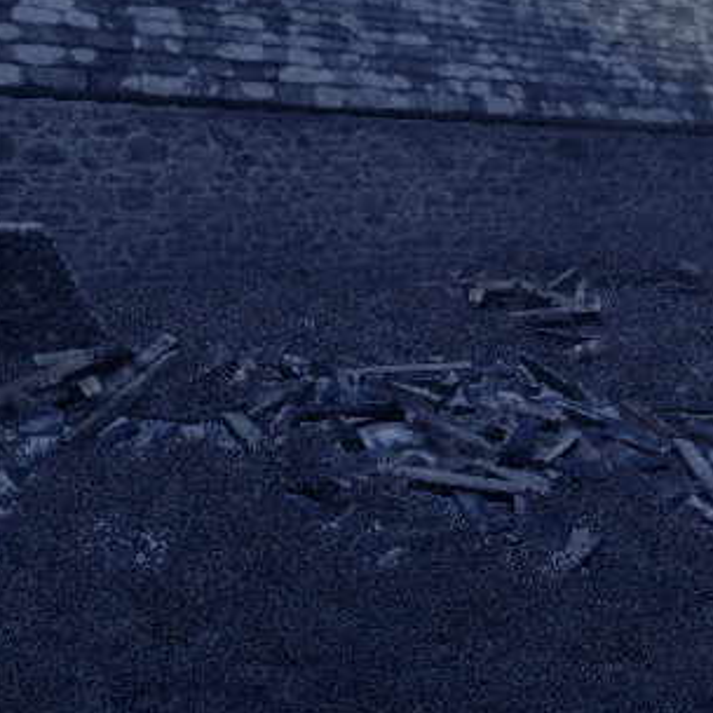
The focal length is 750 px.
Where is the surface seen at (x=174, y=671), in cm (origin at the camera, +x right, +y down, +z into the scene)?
(-102, 180, 421)

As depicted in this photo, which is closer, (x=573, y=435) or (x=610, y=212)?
(x=573, y=435)

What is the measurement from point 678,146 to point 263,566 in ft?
37.1

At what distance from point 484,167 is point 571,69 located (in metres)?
2.33

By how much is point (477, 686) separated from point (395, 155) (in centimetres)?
902

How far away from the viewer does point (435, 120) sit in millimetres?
11739

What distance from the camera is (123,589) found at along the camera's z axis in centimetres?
489

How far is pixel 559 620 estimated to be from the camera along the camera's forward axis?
15.0 feet

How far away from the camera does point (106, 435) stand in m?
7.31

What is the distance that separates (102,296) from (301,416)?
4357mm

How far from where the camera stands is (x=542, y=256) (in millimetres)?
12980

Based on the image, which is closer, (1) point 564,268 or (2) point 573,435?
(2) point 573,435

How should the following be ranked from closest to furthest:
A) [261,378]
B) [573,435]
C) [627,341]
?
[573,435]
[261,378]
[627,341]

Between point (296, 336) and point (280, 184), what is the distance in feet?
8.52

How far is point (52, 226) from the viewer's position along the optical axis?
10689 mm

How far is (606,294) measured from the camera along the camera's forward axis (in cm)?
1279

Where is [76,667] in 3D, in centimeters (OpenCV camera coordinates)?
(-159, 180, 431)

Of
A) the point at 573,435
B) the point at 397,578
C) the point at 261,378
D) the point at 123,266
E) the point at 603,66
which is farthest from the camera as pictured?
the point at 603,66

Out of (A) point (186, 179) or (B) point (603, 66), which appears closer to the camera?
(A) point (186, 179)

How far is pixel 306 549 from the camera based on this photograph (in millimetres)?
5318

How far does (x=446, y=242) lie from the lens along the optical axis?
40.9ft

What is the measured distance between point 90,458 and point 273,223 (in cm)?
560

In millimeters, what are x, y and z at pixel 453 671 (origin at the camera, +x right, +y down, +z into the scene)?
(599, 1931, 4350)
